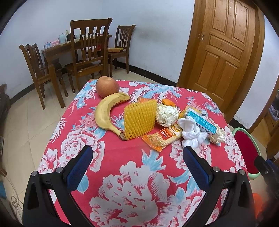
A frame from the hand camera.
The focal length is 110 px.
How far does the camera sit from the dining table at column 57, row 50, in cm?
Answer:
66.0 centimetres
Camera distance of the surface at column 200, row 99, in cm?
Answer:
40.9 centimetres
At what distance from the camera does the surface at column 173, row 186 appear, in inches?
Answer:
6.5 inches
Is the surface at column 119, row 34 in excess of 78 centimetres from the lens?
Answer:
Yes
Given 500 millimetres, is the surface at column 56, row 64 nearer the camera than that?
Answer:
No
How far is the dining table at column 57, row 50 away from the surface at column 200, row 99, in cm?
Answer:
120.5 centimetres
